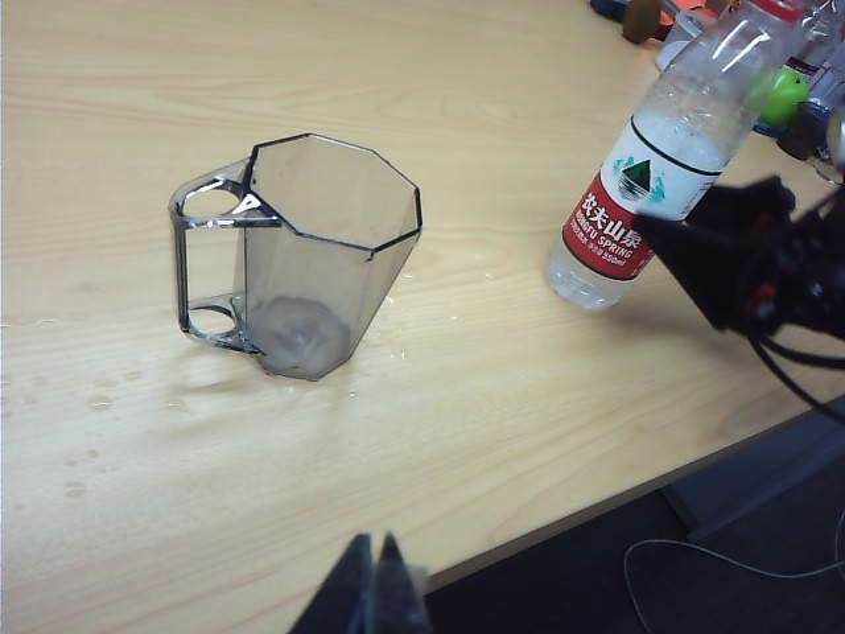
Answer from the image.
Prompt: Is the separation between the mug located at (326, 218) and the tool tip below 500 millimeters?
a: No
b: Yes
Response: b

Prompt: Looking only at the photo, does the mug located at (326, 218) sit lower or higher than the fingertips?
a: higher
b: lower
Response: a

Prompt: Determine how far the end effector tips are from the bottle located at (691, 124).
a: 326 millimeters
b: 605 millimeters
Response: a

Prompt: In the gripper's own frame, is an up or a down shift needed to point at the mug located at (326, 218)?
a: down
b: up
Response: a

